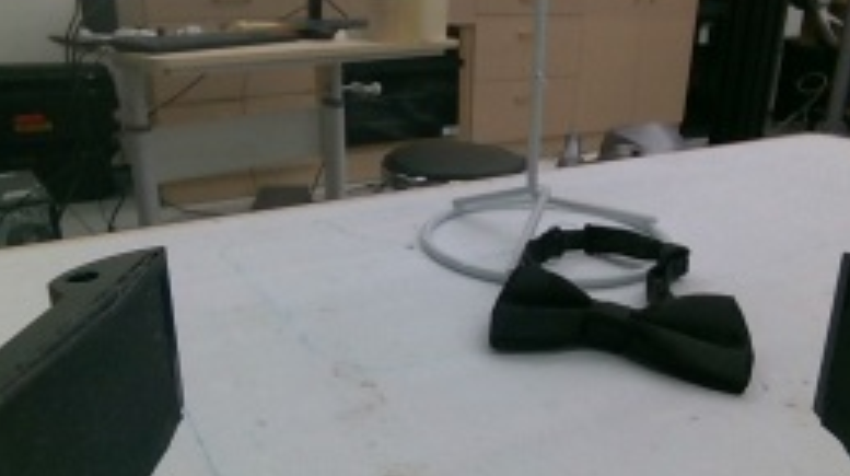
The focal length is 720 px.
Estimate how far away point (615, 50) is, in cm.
326.6
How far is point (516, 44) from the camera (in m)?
3.019
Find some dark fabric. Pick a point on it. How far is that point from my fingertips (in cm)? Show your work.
Where the fingertips would meet: pixel (487, 292), depth ≈ 11.4 cm
Dark fabric: pixel (684, 336), depth ≈ 26.5 cm
Forward = object depth - fingertip depth = 26.5 - 11.4 = 15.1 cm
Right of the fingertips ≈ 8.6 cm
Down from the fingertips ≈ 2.6 cm
Distance = sqrt(forward^2 + right^2 + down^2) = sqrt(15.1^2 + 8.6^2 + 2.6^2) = 17.6 cm
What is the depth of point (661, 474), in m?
0.210
